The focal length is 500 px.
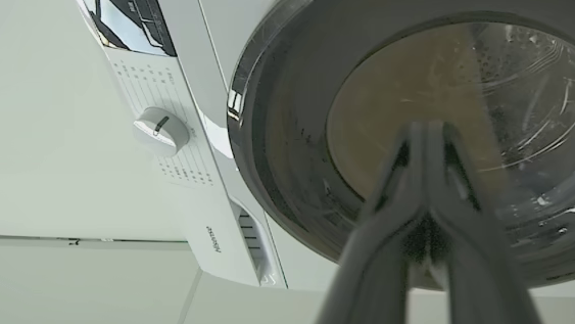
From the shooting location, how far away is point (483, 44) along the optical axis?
17.94 inches

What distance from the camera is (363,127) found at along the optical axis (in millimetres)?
536

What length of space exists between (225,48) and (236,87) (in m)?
0.051

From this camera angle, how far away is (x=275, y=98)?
473mm

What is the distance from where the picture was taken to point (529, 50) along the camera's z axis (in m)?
0.447

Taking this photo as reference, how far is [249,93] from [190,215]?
275mm

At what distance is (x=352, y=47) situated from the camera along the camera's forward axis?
0.427m

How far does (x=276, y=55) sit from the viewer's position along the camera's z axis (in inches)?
16.89

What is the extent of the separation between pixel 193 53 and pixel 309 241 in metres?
0.255

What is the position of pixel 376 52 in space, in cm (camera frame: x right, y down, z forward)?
(7.7, -9.8, 44.4)

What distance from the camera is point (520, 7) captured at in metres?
0.357

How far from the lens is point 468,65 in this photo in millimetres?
479

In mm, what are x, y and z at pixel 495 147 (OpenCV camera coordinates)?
(235, -14, 548)

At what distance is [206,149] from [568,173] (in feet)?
1.375

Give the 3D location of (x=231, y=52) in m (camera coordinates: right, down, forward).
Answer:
(-0.052, -0.104, 0.495)

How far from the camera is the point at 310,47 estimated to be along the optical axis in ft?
1.389
